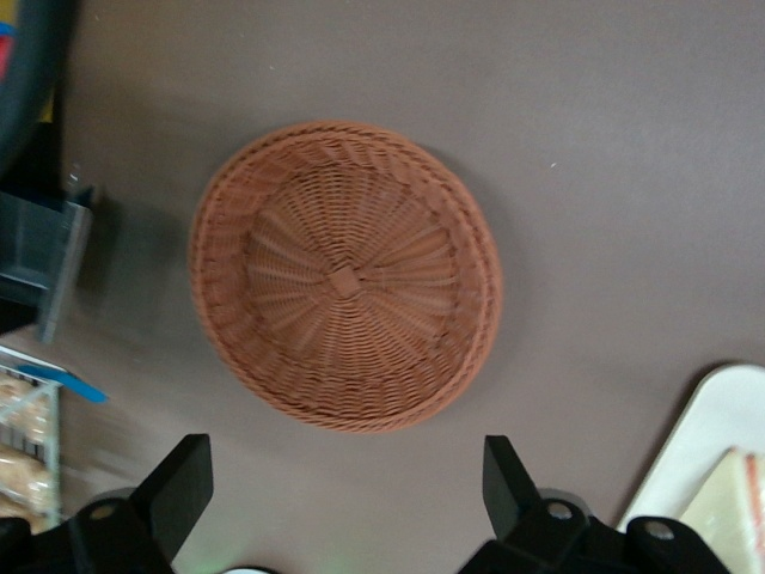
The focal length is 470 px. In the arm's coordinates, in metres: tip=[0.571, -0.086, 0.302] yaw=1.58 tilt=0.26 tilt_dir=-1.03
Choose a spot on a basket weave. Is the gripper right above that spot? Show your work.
Basket weave: pixel (347, 275)
Where the gripper would land: (439, 261)
Offset right in the picture ≈ -0.089 m
Offset up in the picture ≈ -0.017 m
Picture right, in the arm's axes = (cos(yaw), sin(yaw)) = (cos(1.58), sin(1.58)) = (-0.009, 1.000)
Picture up, in the arm's axes = (-sin(yaw), cos(yaw)) = (-1.000, -0.009)
Move = offset right × picture right + offset up × picture up = -0.089 × (-0.009, 1.000) + (-0.017) × (-1.000, -0.009) = (0.018, -0.089) m
Target = tip + move = (0.571, -0.086) + (0.018, -0.089) = (0.589, -0.175) m
Length of the move = √(0.018² + (-0.089)²) = 0.091 m
Lined up (within 0.02 m)? 0.091 ≥ 0.02, so no
